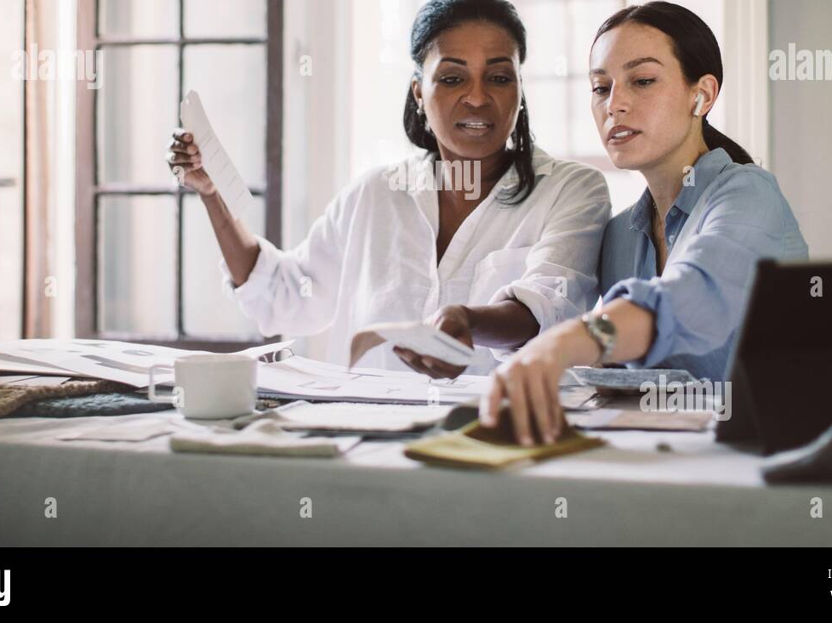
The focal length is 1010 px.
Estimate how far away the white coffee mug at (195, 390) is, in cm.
116.4
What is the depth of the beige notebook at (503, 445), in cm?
95.6
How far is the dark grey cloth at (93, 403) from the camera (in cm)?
122.2
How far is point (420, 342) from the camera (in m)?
1.174
